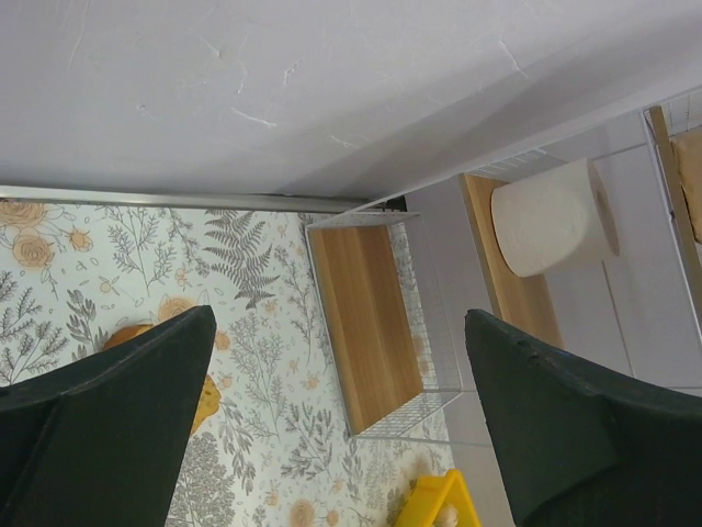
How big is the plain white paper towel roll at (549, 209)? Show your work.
Physical span ≈ 10.0 cm
Edges: (539, 174), (565, 265)
Apparent span = √((565 - 539)² + (265 - 174)²) = 95 px
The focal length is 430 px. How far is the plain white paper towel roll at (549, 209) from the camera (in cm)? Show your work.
Distance from the camera = focal length × physical span / apparent span = 430 × 10.0 / 95 = 45.3 cm
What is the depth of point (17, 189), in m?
0.361
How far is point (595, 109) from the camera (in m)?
0.544
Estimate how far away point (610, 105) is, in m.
0.535
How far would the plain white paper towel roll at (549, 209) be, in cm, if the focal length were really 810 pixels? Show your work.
Distance from the camera = focal length × physical span / apparent span = 810 × 10.0 / 95 = 85.3 cm
